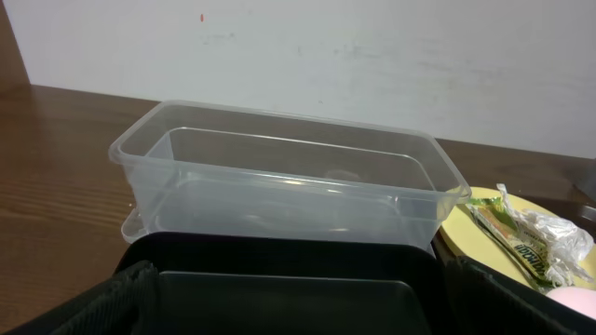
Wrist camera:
(1) please estimate depth for the food wrapper at column 545, row 242
Answer in a sentence.
Solution: Seen from the camera, the food wrapper at column 545, row 242 lies at a depth of 0.322 m.
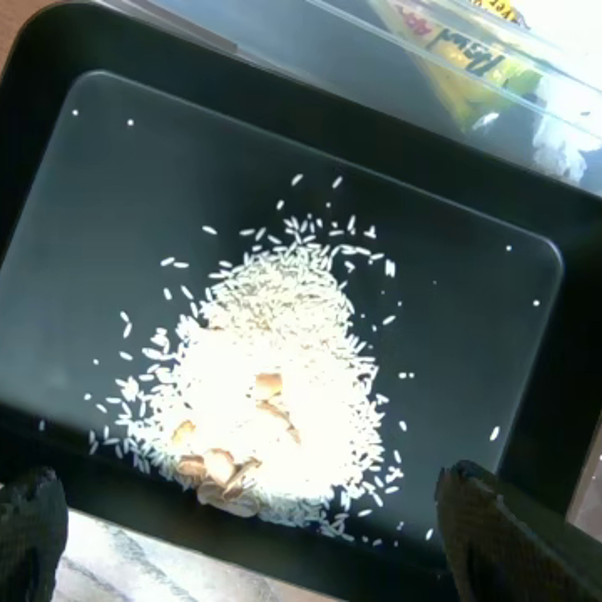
(2) please estimate depth for the shallow black tray at column 92, row 194
Answer in a sentence.
Solution: Seen from the camera, the shallow black tray at column 92, row 194 lies at a depth of 0.246 m.
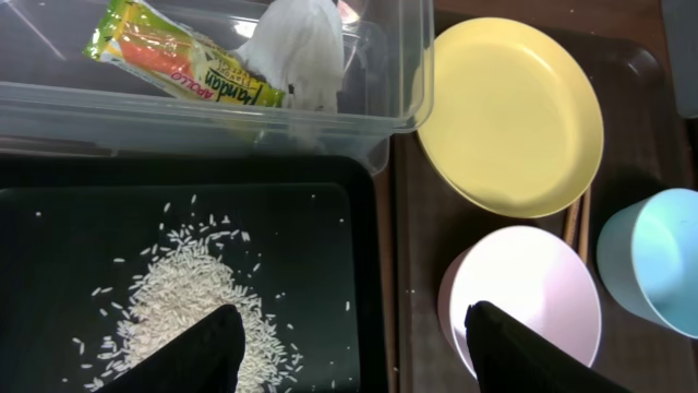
(3) please estimate depth for the shallow black tray at column 299, row 201
Answer in a sentence.
Solution: Seen from the camera, the shallow black tray at column 299, row 201 lies at a depth of 0.274 m.
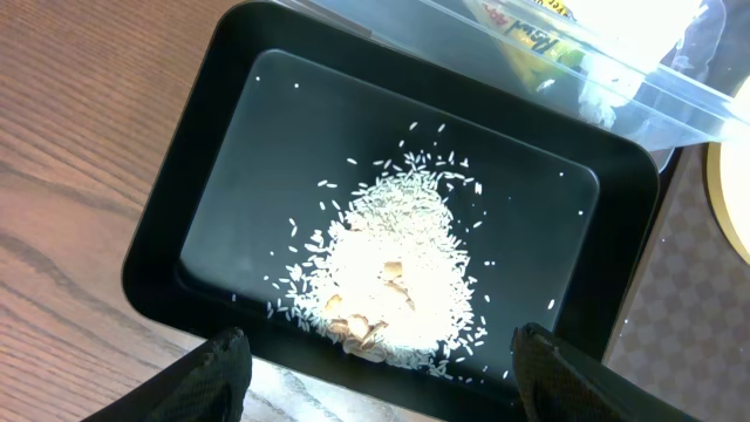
(4) please estimate depth for the shallow black tray at column 270, row 135
Answer in a sentence.
Solution: Seen from the camera, the shallow black tray at column 270, row 135 lies at a depth of 0.246 m.
